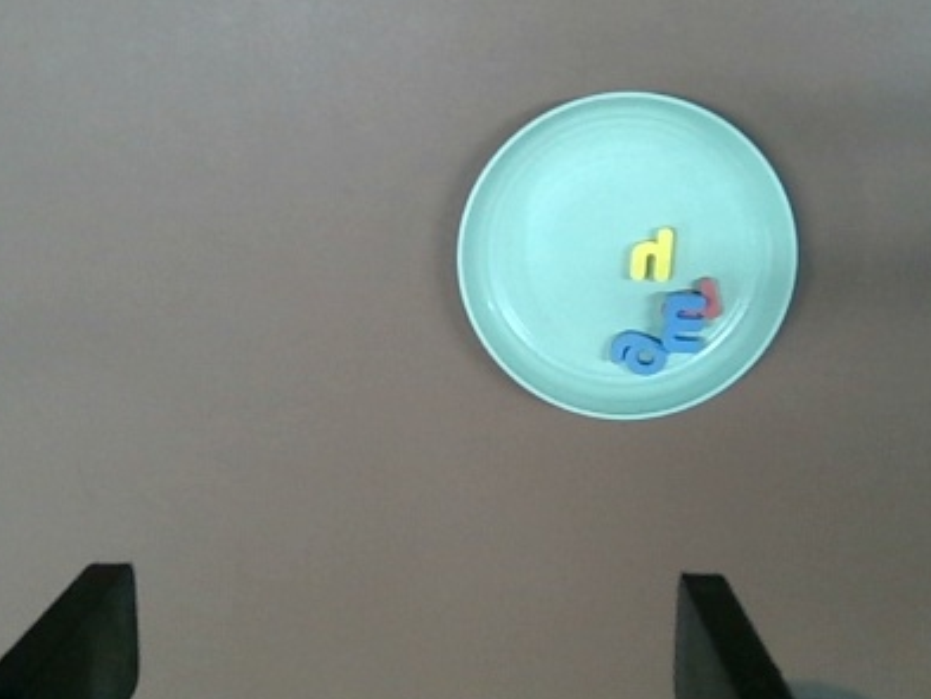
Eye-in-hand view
From the image, the width of the round pale mint-green plate at column 605, row 171 is estimated at 200 mm.
The round pale mint-green plate at column 605, row 171 lies at roughly 559 mm from the camera.
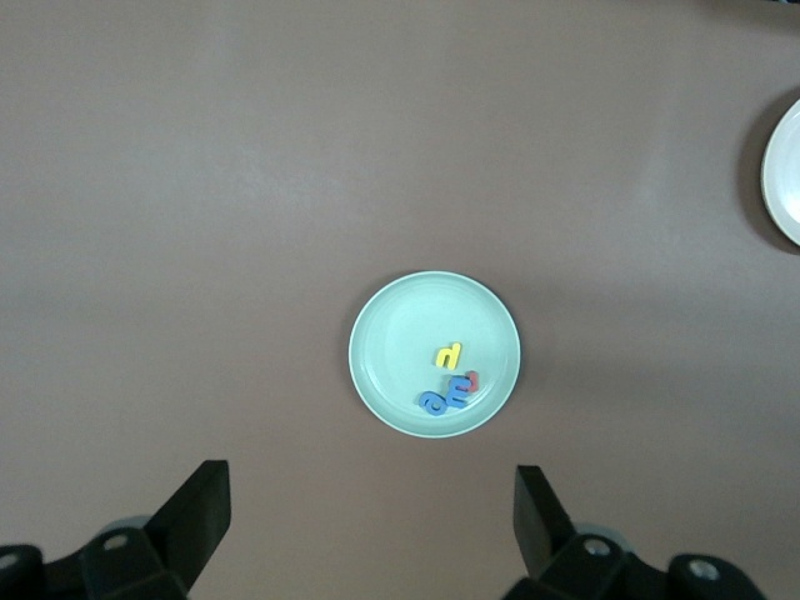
The round pale mint-green plate at column 426, row 311 lies at roughly 580 mm from the camera.
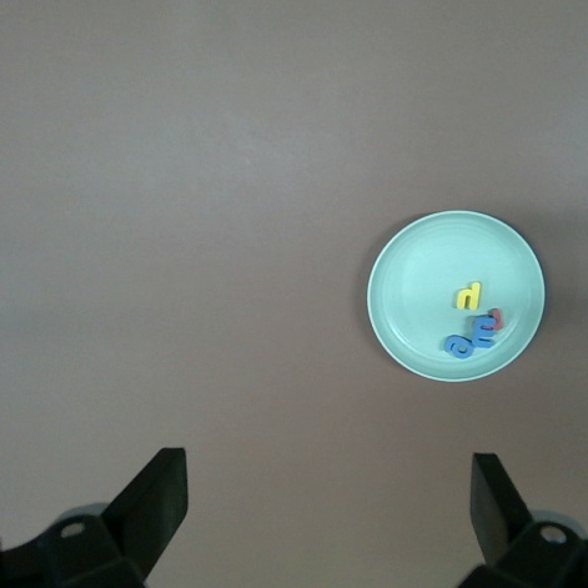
The round pale mint-green plate at column 450, row 250 lies at roughly 562 mm from the camera.
